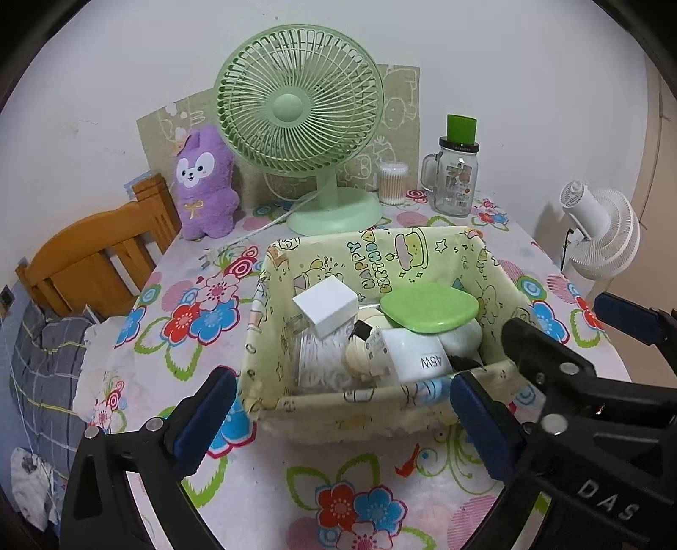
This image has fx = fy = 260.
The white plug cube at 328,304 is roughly 45 mm across.
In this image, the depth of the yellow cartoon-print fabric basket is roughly 245 mm.
